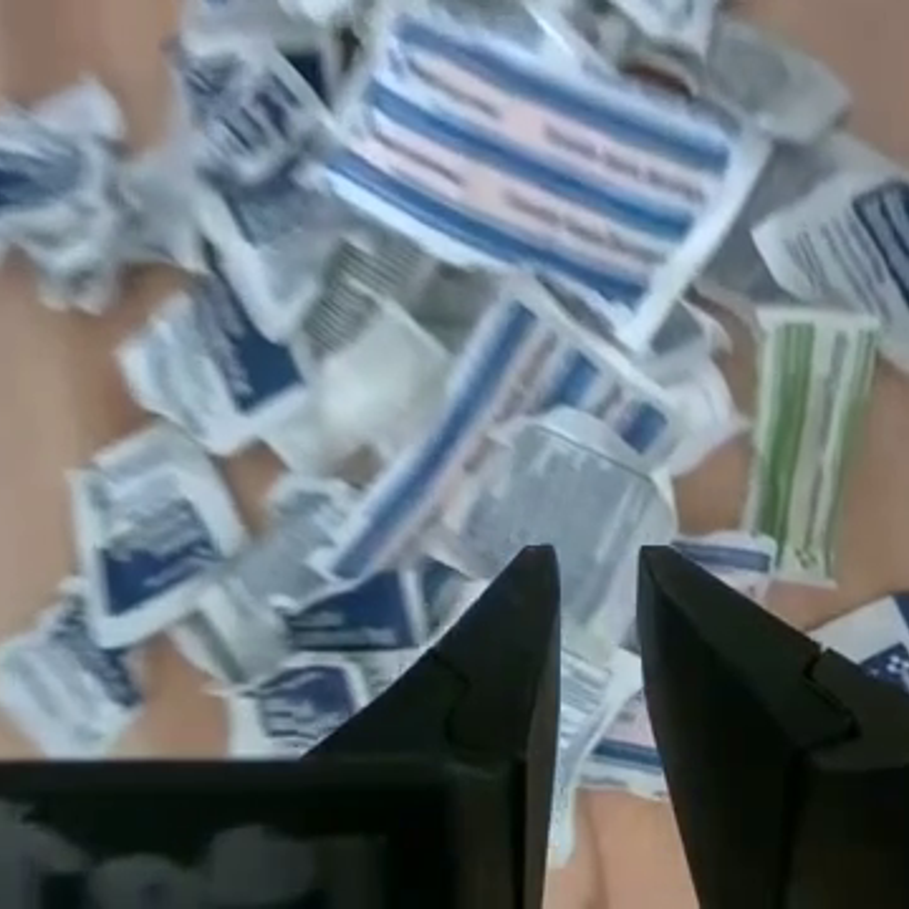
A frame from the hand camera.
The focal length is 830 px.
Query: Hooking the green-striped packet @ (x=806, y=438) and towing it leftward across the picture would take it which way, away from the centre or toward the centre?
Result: toward the centre
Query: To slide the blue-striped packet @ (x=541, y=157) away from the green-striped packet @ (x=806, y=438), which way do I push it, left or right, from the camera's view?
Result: left
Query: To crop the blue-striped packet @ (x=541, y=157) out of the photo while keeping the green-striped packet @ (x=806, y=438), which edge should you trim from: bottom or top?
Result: top
